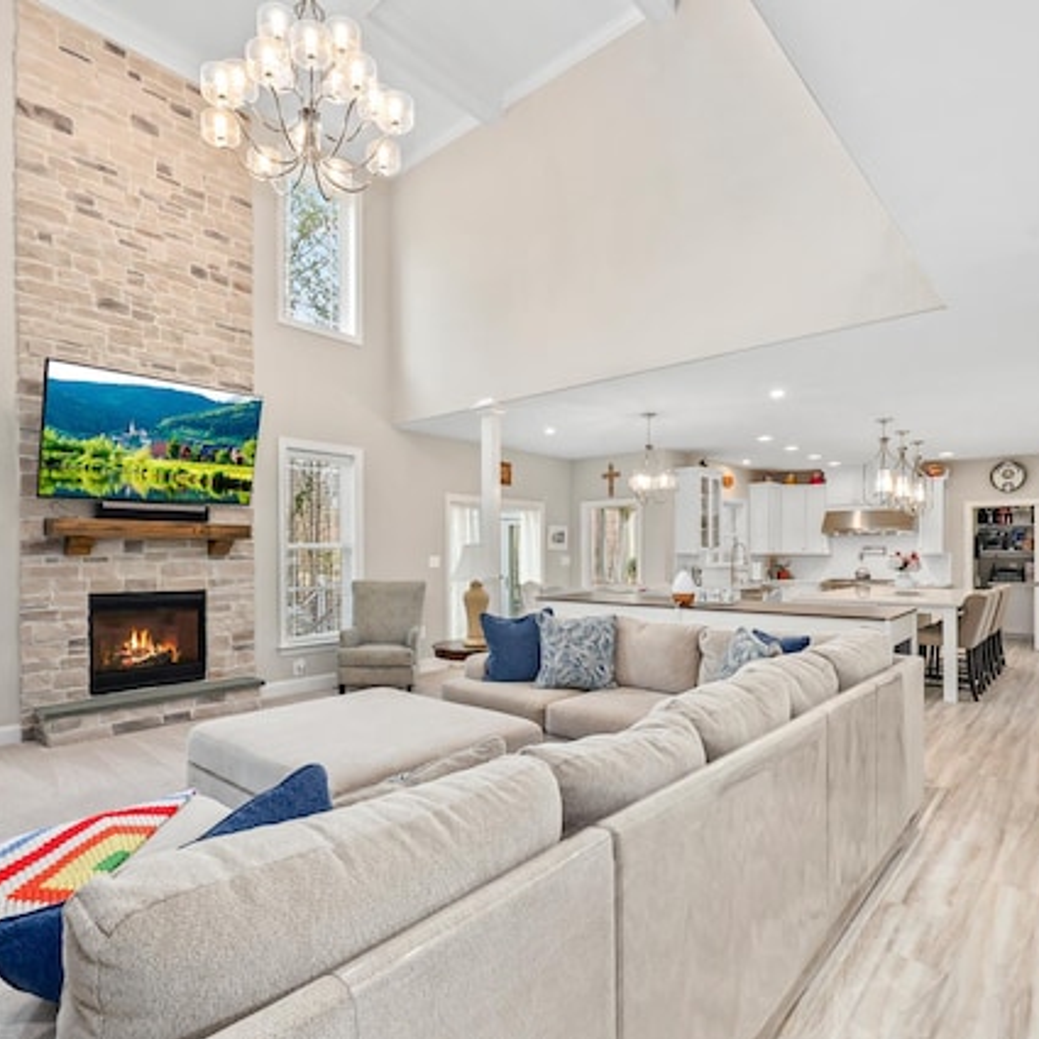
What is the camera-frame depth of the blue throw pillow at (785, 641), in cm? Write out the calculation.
Opposite edges: (751, 631), (811, 638)
Physical span parallel to the image plane ≈ 28.7 cm
Span in the image = sqrt((811 - 751)^2 + (638 - 631)^2) = 60 px
Focal length ≈ 690 px
Depth = focal length * physical span / span in the image = 690 * 28.7 / 60 = 330.1 cm
